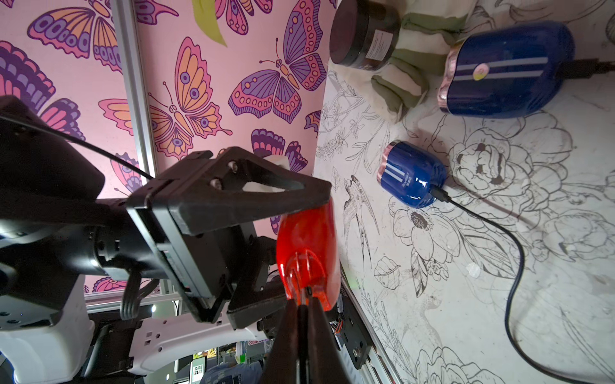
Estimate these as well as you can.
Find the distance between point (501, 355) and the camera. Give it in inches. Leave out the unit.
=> 6.8
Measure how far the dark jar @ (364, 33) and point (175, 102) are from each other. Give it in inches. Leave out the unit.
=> 17.1
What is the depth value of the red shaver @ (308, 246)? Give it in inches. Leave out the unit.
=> 4.1
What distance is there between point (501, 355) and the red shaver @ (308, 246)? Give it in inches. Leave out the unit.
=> 7.7
